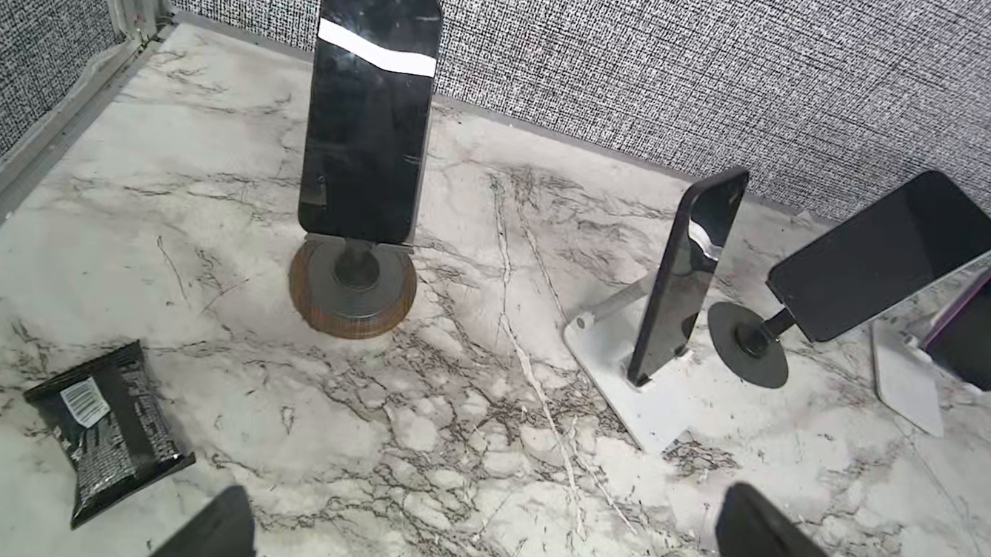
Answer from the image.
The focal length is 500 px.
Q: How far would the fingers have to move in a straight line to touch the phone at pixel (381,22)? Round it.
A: Right now, the phone at pixel (381,22) is 27 cm from the gripper tips.
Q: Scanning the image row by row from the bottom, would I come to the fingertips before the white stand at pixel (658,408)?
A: Yes.
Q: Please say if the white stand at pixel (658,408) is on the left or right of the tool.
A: The lateral correction needed for the white stand at pixel (658,408) is to the right.
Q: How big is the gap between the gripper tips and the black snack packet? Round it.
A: The distance separating the black snack packet from the fingertips is 26 cm.
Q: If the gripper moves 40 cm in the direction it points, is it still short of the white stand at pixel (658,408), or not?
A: no
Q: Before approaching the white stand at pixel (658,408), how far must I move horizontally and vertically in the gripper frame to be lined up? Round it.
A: Aligning the claw with the white stand at pixel (658,408) in the end effector's frame takes 14 cm to the right and 20 cm down.
